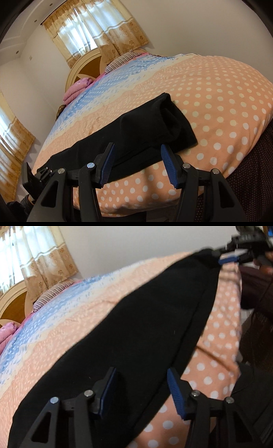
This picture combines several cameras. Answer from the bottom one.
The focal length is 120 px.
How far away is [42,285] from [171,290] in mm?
1753

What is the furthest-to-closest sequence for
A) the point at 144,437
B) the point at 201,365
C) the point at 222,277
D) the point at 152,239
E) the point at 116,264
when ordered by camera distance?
the point at 116,264 → the point at 152,239 → the point at 222,277 → the point at 201,365 → the point at 144,437

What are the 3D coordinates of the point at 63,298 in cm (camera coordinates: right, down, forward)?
(-52.2, -27.4, 72.2)

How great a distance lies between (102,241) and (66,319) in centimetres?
171.4

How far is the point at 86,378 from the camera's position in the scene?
137 millimetres

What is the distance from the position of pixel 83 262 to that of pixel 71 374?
209.3cm

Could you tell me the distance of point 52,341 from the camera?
28.3cm

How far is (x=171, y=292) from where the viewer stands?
0.204 m

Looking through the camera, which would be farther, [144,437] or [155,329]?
[155,329]

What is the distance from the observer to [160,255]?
3.656ft

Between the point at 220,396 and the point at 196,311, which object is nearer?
the point at 220,396

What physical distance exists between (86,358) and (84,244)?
7.191ft

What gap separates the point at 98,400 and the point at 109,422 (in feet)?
0.182

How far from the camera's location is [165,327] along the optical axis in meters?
0.167

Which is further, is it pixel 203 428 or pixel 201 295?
pixel 201 295

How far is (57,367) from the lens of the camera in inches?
5.66

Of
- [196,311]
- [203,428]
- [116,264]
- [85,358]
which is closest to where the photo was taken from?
[203,428]

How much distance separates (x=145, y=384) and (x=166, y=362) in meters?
0.035

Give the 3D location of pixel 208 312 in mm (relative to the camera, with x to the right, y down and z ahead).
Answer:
(117, -41, 171)

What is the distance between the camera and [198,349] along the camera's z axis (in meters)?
0.137

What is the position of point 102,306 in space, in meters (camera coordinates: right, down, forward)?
(-0.092, -0.082, 0.308)

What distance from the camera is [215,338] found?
135 mm

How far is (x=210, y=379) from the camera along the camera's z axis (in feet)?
0.347
